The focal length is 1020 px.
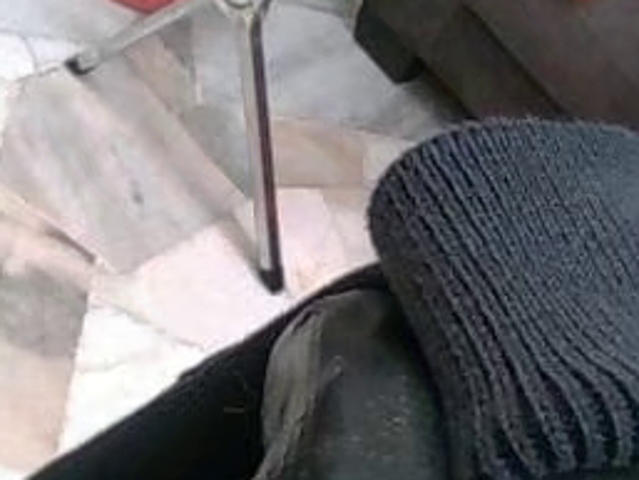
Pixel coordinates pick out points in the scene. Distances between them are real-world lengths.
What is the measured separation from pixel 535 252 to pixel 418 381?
0.014 meters

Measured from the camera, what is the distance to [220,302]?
121.6cm

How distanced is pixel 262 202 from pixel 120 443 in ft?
3.555

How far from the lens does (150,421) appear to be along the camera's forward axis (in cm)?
12.9

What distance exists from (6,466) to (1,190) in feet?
1.157

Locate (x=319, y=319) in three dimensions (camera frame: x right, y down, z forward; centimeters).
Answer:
(0.0, 0.7, 8.5)

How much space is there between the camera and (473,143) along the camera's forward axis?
88mm

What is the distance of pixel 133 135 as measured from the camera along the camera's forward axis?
4.376 ft

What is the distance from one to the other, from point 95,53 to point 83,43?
0.168ft

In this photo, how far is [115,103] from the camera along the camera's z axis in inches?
53.47

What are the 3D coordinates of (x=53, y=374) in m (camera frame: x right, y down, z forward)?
(-0.279, 0.142, 1.073)

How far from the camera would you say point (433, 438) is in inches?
2.64

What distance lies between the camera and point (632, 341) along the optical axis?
2.77 inches

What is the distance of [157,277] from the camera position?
1203 mm

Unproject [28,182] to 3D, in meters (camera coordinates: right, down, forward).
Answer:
(-0.346, -0.069, 1.221)

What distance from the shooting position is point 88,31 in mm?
1427
